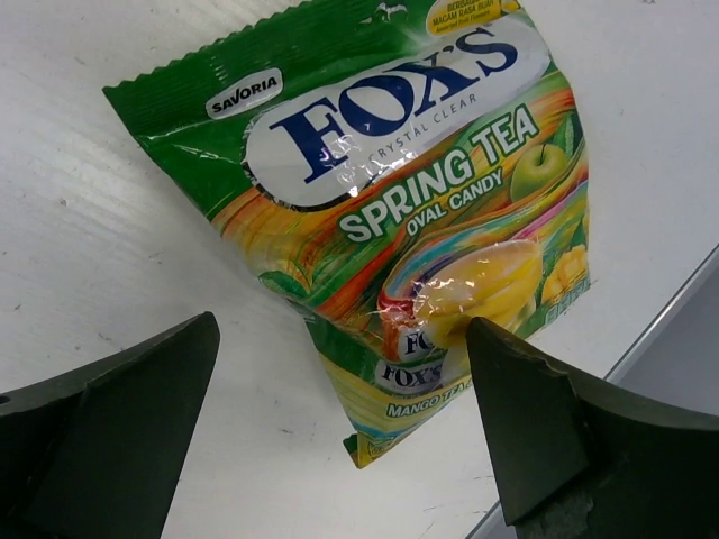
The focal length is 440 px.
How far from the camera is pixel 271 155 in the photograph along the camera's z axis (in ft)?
0.385

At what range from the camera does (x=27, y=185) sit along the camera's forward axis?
13.9 centimetres

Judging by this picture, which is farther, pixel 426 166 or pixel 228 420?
pixel 228 420

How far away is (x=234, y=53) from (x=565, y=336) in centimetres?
19.9

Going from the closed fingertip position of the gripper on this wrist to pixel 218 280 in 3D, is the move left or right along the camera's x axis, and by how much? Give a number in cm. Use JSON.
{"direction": "left", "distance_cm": 4.8}

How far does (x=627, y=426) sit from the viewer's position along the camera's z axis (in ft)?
0.203

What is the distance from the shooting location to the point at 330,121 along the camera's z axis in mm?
119

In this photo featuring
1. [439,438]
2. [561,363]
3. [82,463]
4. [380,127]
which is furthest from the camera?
[439,438]

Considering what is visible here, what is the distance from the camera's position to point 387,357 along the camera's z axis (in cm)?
14.8

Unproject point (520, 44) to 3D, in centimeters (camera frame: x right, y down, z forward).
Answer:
(4.8, -6.9, 13.0)

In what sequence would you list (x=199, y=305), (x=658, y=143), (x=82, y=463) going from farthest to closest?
(x=658, y=143), (x=199, y=305), (x=82, y=463)

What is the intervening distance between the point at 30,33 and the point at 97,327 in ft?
0.318

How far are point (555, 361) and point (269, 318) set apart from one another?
113 mm

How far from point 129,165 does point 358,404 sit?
0.114 metres

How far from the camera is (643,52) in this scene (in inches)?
6.77

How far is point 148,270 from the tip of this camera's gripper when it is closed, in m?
0.074

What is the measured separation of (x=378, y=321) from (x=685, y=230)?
17.7cm

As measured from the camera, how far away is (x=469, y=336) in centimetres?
15.1

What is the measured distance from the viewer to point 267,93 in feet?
0.393

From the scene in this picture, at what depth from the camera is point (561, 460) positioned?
82 mm

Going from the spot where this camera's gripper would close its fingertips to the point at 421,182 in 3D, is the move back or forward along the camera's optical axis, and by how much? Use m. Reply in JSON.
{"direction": "back", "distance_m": 0.021}

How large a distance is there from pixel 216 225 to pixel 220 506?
157 millimetres

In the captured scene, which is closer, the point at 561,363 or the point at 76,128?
the point at 561,363

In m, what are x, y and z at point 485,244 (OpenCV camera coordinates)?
(0.041, -0.010, 0.144)

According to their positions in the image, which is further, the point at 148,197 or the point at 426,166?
the point at 148,197

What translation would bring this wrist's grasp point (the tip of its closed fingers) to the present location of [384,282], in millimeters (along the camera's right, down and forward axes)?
(14, -15, -11)

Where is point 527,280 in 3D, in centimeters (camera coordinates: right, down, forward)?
(5.9, 0.1, 15.5)
